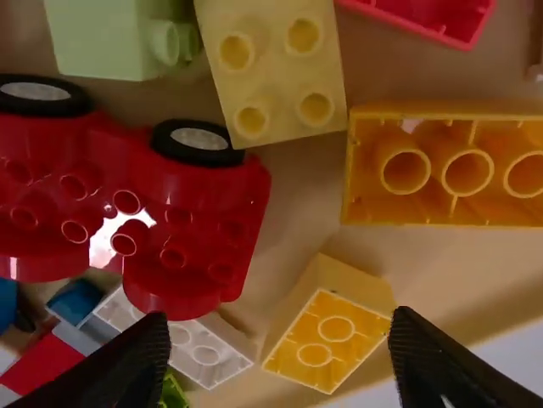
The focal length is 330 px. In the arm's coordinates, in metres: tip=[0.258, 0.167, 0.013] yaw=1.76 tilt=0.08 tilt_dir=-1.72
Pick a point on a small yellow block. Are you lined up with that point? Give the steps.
Small yellow block: at (331, 339)
Spot straight below the gripper: (287, 251)
Gap right in the image ≈ 0.018 m
Gap up in the image ≈ -0.028 m
Image right, in the arm's axes = (cos(yaw), sin(yaw)) = (cos(1.76), sin(1.76)) = (-0.188, 0.982)
Image up, in the arm's axes = (-sin(yaw), cos(yaw)) = (-0.982, -0.188)
Move = gap right × image right + gap up × image up = 0.018 × (-0.188, 0.982) + (-0.028) × (-0.982, -0.188) = (0.024, 0.023) m
Target = tip + move = (0.258, 0.167) + (0.024, 0.023) = (0.282, 0.190) m
Length of the move = √(0.024² + 0.023²) = 0.033 m
Lined up (within 0.02 m)? 0.033 ≥ 0.02, so no
